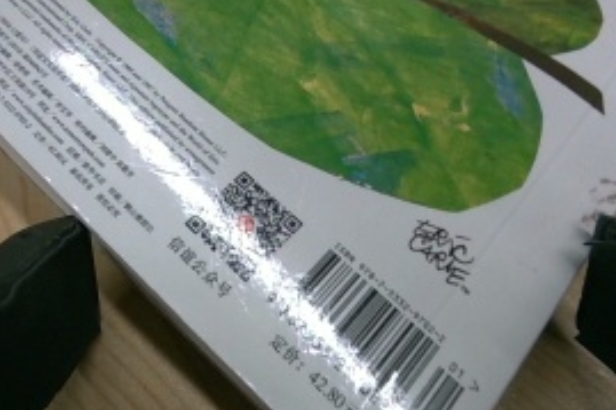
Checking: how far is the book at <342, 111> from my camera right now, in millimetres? 88 mm.
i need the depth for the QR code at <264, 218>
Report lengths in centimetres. 7.9 cm.
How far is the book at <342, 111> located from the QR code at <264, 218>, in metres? 0.025 m.
